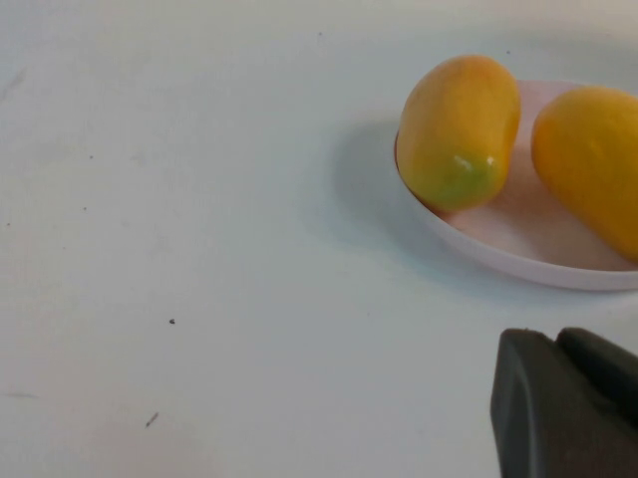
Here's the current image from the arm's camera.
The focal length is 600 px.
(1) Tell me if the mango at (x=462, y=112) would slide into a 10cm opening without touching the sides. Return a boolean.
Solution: True
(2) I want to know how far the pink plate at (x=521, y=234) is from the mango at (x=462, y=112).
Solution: Approximately 7.4cm
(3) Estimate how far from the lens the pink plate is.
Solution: Approximately 31.8cm
